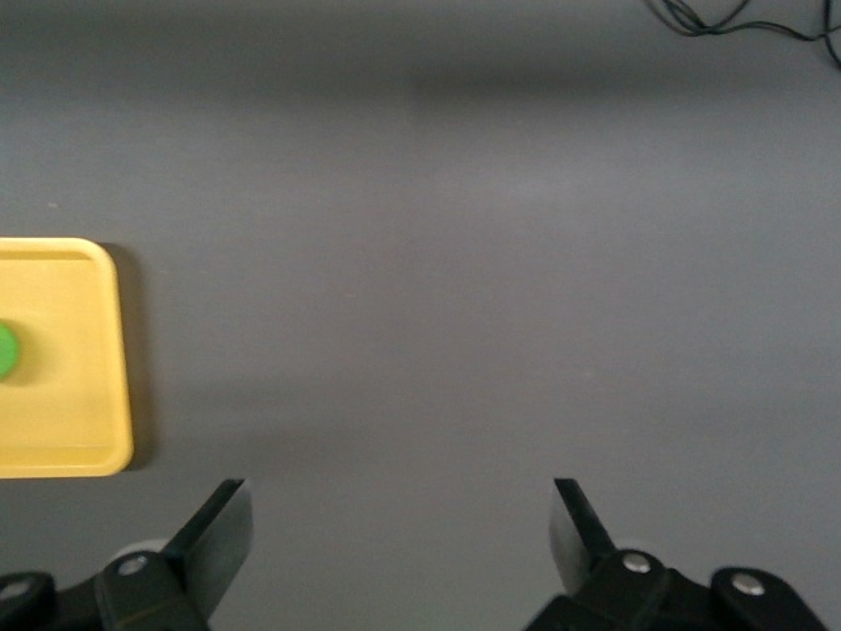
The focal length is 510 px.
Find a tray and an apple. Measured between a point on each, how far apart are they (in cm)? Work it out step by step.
Tray: pixel (79, 446), depth ≈ 58.5 cm
Apple: pixel (5, 351), depth ≈ 54.8 cm
Offset across the image ≈ 12.5 cm
Depth offset = 58.5 − 54.8 = 3.7 cm
Straight-line distance = √(offset across the image² + depth offset²) = √(12.5² + 3.7²) = 13.0 cm
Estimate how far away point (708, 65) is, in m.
0.551
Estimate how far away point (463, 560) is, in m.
0.639
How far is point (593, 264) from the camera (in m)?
0.583
